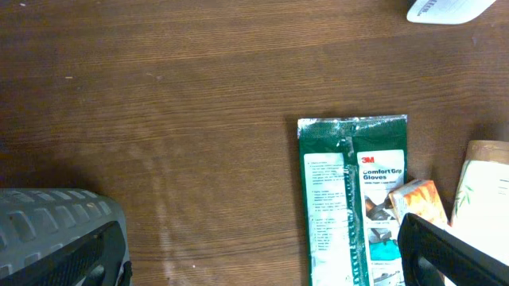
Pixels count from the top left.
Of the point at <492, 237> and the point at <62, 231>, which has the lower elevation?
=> The point at <492, 237>.
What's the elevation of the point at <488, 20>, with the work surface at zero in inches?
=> Around 0.0 inches.
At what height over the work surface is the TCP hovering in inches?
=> Around 9.7 inches.
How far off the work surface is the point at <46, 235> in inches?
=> Around 5.3 inches.
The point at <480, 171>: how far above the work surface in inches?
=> Around 1.4 inches.
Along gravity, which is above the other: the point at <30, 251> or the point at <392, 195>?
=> The point at <30, 251>.
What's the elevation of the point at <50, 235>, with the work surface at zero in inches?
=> Around 5.1 inches.
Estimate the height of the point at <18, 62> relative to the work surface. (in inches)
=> Around 0.0 inches.
